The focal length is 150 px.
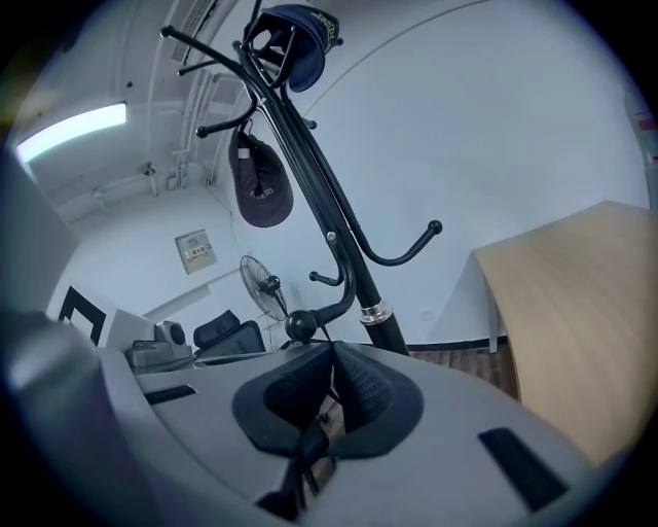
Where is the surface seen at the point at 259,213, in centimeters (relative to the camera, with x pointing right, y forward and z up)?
(-16.9, 33.5, 12.5)

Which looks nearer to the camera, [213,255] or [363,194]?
[363,194]

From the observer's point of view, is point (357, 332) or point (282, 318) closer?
point (357, 332)

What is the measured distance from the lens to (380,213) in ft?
3.133

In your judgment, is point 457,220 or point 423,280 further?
point 423,280

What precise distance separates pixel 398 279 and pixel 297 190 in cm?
112.2

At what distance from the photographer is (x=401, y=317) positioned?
1157 mm

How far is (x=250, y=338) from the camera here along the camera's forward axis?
3.129 ft

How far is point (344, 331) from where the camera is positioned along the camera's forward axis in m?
1.655

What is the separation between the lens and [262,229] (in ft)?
5.953

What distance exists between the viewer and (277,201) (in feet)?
1.196

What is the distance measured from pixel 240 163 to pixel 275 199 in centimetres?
13.9

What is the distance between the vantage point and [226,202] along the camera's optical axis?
7.116 feet

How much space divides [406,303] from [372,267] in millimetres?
373

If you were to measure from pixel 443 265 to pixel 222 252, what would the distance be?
2.689 meters

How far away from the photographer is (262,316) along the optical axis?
2.201 m

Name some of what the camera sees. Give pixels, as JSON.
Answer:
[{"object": "dark strip", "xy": [300, 454]}]

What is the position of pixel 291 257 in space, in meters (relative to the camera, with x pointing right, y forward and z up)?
(-0.450, 1.696, 0.104)
